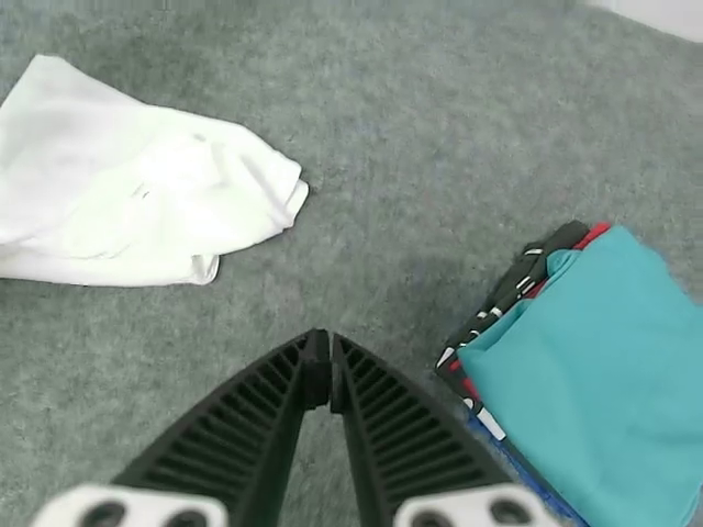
Can you tell if the spot at pixel (647, 116) is closer to the camera than the spot at pixel (467, 231)?
a: Yes b: No

b

In terms of distance from the camera, does the spot at pixel (253, 345) exceed the spot at pixel (234, 63)?
a: Yes b: No

b

Is the spot at pixel (125, 499) farther from the camera than the spot at pixel (448, 101)?
a: No b: Yes

a

Based on this photo, what's the distance between the spot at pixel (253, 345) and the spot at pixel (125, 499)?
a: 0.385 m b: 0.246 m

b

